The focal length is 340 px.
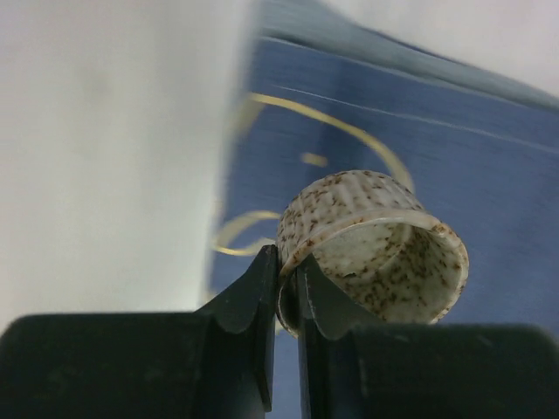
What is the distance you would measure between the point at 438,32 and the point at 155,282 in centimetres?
20.7

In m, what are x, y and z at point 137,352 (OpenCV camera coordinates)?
(-0.014, 0.013, 0.031)

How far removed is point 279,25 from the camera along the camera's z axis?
0.153m

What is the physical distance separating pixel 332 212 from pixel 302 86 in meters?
0.079

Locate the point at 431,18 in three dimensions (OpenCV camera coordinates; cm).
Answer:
(6.9, -9.0, 15.8)

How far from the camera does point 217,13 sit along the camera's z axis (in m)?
0.149

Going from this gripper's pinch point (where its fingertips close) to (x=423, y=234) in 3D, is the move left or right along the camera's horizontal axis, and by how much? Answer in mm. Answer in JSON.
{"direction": "right", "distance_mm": 57}

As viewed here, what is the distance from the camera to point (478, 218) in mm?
213

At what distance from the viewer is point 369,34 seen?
0.519 feet

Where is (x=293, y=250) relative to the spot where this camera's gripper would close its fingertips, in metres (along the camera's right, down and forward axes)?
(0.002, -0.006, -0.034)

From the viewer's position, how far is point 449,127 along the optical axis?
18.3 centimetres

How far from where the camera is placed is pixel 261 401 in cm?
8.2

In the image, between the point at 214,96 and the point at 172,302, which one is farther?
the point at 172,302

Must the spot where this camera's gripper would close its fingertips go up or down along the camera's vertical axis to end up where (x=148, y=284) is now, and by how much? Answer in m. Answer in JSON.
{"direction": "down", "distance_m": 0.027}

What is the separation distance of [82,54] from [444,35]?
168mm

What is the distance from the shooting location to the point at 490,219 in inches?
8.44

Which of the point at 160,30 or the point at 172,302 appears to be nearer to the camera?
the point at 160,30

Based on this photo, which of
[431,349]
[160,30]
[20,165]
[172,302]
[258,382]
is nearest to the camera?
[431,349]

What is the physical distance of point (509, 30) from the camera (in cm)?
16.4

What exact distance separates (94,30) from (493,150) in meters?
0.212

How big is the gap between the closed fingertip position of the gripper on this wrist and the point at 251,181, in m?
0.054

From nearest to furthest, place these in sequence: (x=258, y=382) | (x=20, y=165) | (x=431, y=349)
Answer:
(x=431, y=349) → (x=258, y=382) → (x=20, y=165)

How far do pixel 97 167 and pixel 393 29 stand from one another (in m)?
0.161

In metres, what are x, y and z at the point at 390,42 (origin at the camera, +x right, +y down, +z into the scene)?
(0.051, -0.080, 0.161)

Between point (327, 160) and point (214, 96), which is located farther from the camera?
point (327, 160)

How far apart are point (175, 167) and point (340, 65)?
97 millimetres

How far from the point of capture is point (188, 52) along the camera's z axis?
0.507 ft
